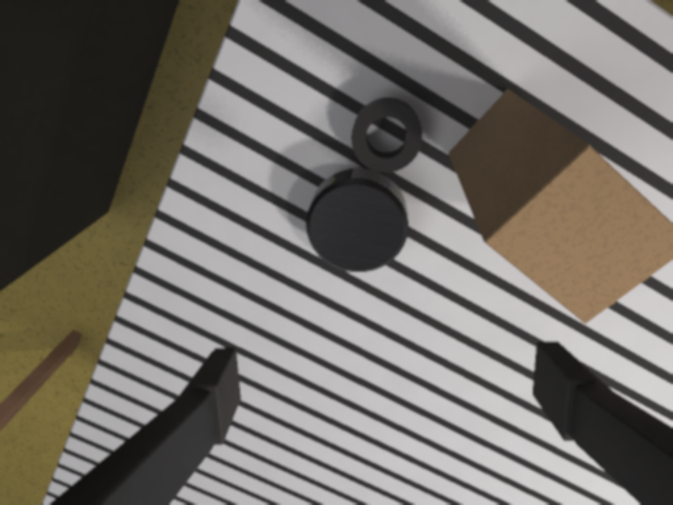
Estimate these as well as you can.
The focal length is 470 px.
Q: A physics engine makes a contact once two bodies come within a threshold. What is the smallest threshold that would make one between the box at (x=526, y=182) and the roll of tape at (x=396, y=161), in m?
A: 0.025
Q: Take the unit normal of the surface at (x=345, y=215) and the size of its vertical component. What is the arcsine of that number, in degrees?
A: 90
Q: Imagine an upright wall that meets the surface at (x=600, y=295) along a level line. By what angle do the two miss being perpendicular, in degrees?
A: 0
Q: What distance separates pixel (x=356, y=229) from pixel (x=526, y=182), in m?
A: 0.167
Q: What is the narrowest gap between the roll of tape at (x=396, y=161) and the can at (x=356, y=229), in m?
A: 0.004
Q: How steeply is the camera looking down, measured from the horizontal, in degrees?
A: 62
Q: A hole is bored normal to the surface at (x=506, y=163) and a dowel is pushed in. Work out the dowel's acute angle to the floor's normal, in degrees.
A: 90
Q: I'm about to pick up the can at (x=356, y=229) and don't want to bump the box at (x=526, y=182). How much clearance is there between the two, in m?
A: 0.048
